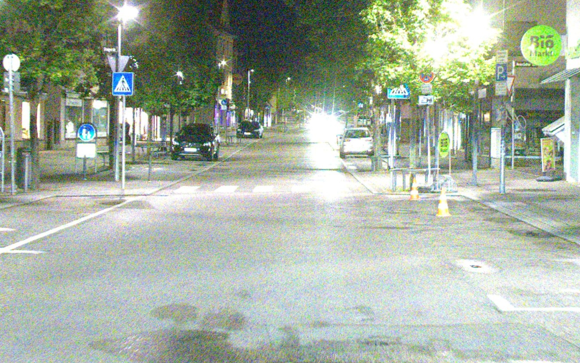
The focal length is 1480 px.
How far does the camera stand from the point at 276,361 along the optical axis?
10158 millimetres

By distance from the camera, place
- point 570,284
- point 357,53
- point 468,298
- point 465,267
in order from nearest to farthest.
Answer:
point 468,298
point 570,284
point 465,267
point 357,53

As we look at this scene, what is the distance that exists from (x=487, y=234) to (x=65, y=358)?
1280 centimetres

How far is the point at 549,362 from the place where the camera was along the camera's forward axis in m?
10.1

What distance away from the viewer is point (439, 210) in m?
28.8

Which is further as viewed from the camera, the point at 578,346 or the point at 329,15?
the point at 329,15

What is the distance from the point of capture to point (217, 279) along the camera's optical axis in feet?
52.0

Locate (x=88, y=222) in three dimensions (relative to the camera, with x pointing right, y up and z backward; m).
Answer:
(-3.45, -0.69, -25.45)

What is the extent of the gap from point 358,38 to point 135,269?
119 feet

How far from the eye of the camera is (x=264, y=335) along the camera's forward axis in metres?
11.5

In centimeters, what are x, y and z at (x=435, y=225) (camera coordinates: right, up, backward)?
(240, -72, -2442)

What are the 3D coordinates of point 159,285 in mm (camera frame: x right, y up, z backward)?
(-1351, -1063, -15380)

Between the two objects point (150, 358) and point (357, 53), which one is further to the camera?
point (357, 53)

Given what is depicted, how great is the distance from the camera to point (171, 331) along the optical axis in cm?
1174

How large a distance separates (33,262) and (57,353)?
730 centimetres

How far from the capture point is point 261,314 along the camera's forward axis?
1286cm

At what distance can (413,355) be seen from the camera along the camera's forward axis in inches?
412

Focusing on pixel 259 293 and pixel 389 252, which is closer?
pixel 259 293

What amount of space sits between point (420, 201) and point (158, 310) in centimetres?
1896

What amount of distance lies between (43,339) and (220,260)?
7.05 meters

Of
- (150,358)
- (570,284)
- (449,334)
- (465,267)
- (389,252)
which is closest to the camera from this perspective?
(150,358)

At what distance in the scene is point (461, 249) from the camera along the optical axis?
19742 millimetres

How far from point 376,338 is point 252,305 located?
2.48 m
